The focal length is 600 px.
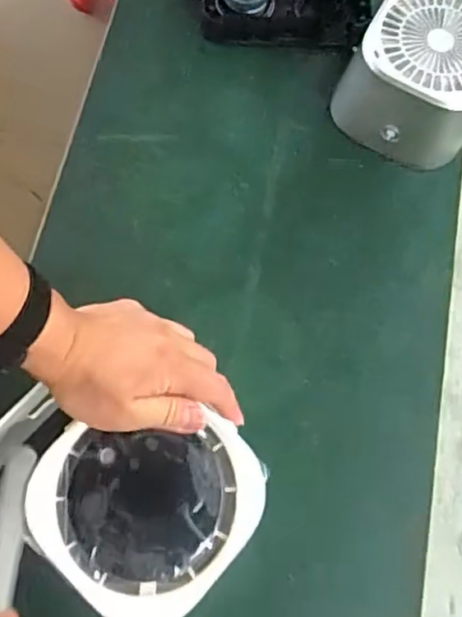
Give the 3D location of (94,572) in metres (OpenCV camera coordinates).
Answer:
(-0.090, 0.173, 0.411)

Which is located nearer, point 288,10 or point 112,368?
point 112,368

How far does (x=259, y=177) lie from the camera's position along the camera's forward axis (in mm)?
590

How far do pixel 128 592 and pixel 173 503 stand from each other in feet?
0.20

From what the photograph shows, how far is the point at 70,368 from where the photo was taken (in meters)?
0.39

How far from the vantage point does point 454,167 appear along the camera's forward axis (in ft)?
1.92

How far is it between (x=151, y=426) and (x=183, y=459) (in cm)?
3.4

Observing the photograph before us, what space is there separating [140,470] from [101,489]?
2.8 cm

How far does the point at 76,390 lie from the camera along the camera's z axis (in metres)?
0.39

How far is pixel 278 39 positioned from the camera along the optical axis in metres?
0.61

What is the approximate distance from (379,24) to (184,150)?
218 millimetres

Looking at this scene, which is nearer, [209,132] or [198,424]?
[198,424]

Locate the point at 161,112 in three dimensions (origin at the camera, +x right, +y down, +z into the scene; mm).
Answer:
(-72, -203, 605)

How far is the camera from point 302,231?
0.58m

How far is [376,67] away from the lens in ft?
1.66

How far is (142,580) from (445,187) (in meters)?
0.44

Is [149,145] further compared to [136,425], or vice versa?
[149,145]

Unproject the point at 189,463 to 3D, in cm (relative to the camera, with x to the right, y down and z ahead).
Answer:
(-2.9, 10.6, 42.4)

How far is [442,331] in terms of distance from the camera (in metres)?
0.56

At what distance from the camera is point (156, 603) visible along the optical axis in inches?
16.09

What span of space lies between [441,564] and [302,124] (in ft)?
1.38
